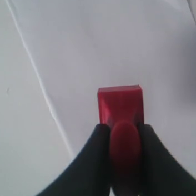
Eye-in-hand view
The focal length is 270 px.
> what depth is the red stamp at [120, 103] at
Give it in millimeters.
Somewhere near 116 mm.
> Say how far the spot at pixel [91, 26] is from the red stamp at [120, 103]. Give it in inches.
2.6 in or so.
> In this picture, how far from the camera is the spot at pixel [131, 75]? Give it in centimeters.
I'd say 16.6 cm.
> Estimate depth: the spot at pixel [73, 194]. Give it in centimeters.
It's roughly 7.2 cm from the lens.
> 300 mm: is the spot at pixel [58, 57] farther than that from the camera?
no
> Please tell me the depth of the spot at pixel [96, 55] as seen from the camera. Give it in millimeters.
Estimated at 165 mm.
